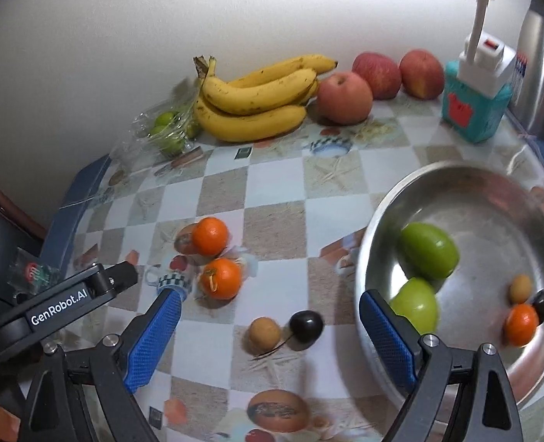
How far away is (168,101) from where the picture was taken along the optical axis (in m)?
0.404

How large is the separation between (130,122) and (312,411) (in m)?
0.613

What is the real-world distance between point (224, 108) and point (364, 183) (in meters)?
0.210

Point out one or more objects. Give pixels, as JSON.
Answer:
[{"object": "big metal bowl", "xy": [501, 208]}]

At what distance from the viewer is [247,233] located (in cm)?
24.4

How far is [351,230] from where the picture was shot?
8.29 inches

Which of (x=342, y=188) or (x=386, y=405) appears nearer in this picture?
(x=386, y=405)

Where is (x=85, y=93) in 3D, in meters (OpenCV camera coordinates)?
(-0.431, -0.302, 0.362)

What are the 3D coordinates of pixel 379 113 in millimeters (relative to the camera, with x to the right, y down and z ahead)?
(149, -148, 279)

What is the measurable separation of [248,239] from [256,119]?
0.533 ft

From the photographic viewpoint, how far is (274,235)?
23.3 cm

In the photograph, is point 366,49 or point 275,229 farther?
point 366,49

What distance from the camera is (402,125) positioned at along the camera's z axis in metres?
0.257

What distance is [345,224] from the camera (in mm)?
215

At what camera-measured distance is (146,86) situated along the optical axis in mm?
379

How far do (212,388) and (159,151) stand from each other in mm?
353

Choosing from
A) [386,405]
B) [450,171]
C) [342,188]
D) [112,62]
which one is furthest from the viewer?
[112,62]

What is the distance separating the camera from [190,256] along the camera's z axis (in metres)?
0.254
